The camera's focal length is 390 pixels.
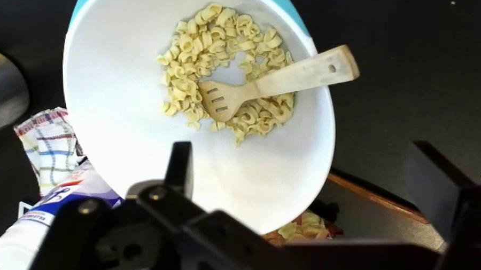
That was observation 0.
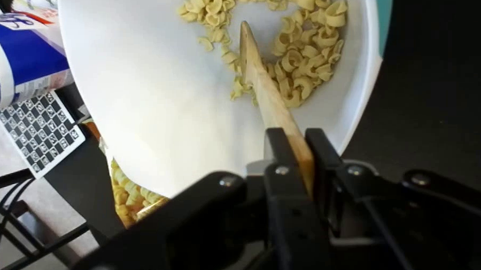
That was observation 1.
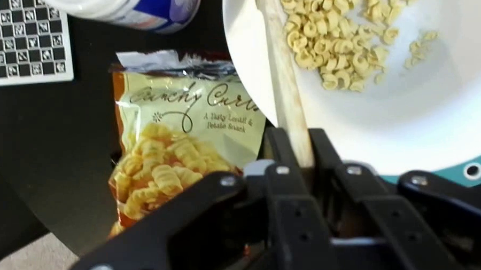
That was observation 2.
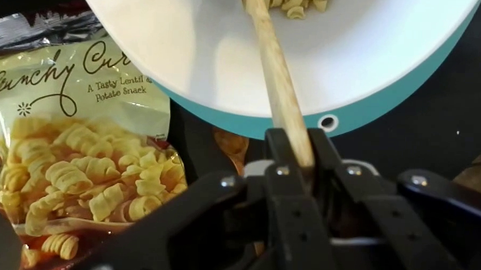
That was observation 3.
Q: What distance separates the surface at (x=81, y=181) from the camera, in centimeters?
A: 40.0 cm
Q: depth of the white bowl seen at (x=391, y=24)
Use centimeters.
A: 29.8 cm
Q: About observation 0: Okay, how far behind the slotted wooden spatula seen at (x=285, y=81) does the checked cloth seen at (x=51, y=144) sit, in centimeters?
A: 30.8 cm
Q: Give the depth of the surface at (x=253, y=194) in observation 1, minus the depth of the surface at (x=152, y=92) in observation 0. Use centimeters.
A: -38.1 cm
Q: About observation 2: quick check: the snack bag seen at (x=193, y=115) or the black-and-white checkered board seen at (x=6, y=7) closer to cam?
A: The snack bag
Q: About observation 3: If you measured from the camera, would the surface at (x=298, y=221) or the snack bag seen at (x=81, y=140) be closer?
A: The surface at (x=298, y=221)
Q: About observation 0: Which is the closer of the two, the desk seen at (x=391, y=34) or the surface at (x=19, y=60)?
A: The desk seen at (x=391, y=34)
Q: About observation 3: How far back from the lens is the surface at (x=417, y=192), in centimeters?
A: 11.8 cm
